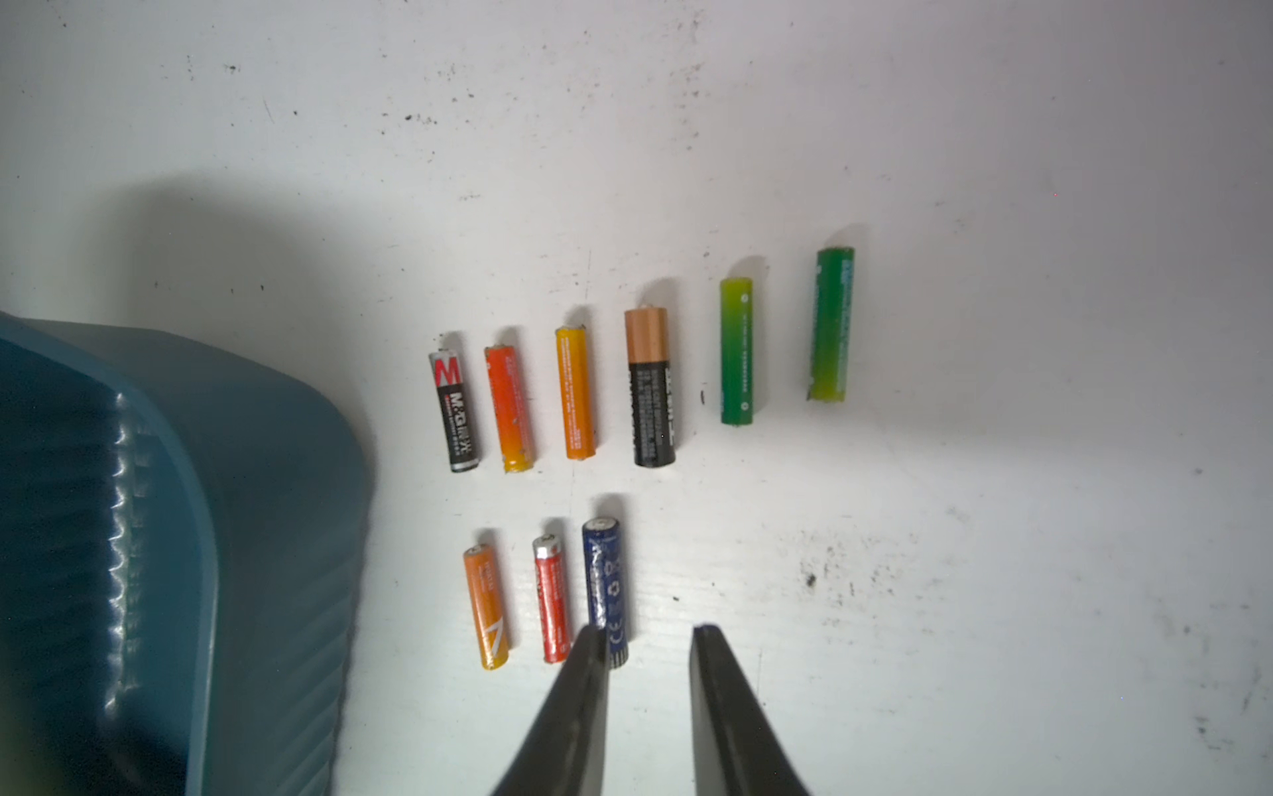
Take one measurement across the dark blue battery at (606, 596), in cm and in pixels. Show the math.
Real size ≈ 5.2 cm
Edge pixels: (600, 517), (612, 668)
Size in pixels = √((612 − 600)² + (668 − 517)²) = 151 px
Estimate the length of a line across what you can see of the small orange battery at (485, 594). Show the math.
Real size ≈ 4.5 cm
Edge pixels: (477, 545), (497, 667)
Size in pixels = √((497 − 477)² + (667 − 545)²) = 124 px
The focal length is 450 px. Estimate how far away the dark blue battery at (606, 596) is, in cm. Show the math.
Depth = focal length × real size ÷ size in pixels = 450 × 5.2 ÷ 151 = 15.5 cm
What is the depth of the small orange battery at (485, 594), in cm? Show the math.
Depth = focal length × real size ÷ size in pixels = 450 × 4.5 ÷ 124 = 16.3 cm
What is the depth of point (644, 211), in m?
0.148
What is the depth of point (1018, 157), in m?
0.124
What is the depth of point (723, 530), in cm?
15.4
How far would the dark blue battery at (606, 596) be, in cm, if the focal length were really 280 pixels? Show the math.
Depth = focal length × real size ÷ size in pixels = 280 × 5.2 ÷ 151 = 9.6 cm
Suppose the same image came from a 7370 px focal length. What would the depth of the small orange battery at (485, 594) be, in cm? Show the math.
Depth = focal length × real size ÷ size in pixels = 7370 × 4.5 ÷ 124 = 267.5 cm
